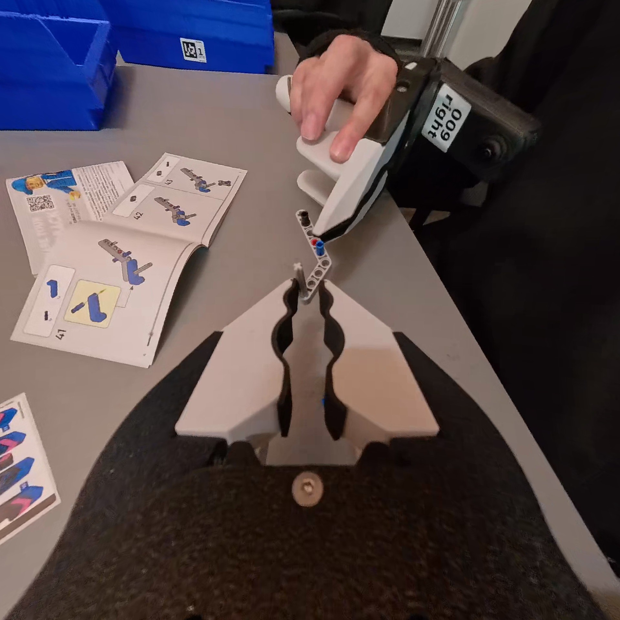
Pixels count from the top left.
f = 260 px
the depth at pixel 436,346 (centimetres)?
Depth: 23.4 cm.

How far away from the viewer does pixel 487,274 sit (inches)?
Maybe 10.0 in.

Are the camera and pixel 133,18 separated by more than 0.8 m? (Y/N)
N

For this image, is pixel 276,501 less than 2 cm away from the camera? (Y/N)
N

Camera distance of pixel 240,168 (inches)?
Roughly 13.0 in.

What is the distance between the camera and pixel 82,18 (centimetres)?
Somewhere near 37.1 cm.

